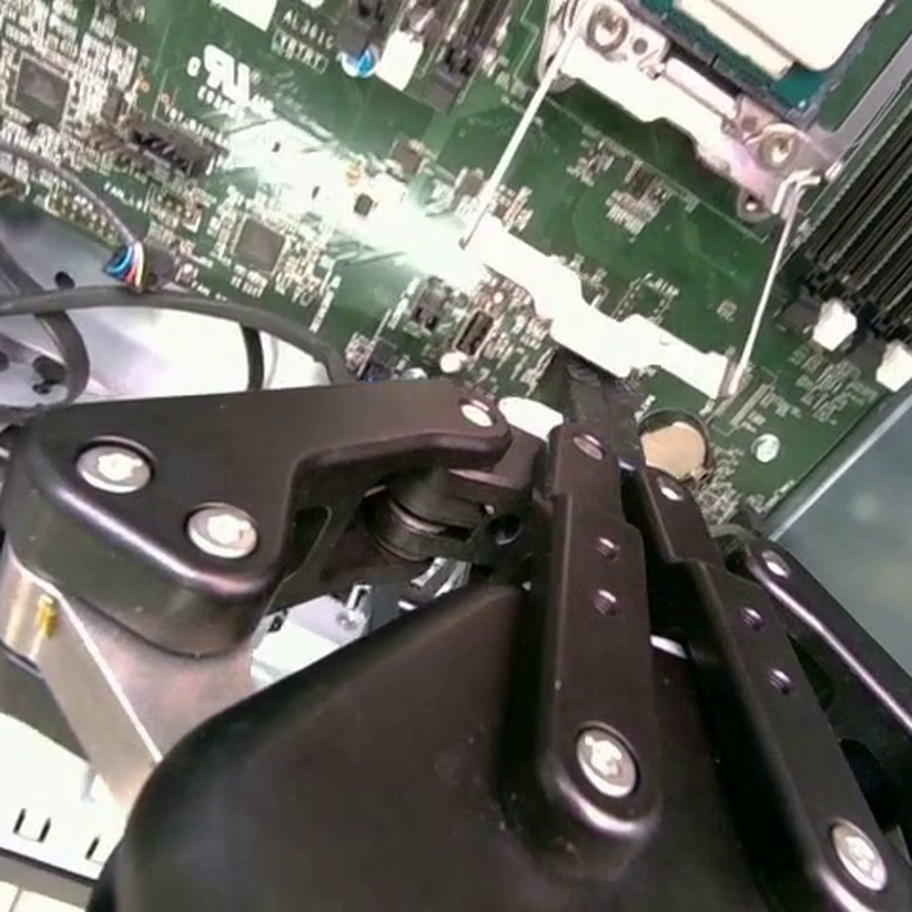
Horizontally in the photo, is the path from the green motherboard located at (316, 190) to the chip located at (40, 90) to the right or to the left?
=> left
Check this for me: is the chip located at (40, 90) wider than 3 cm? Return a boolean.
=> False
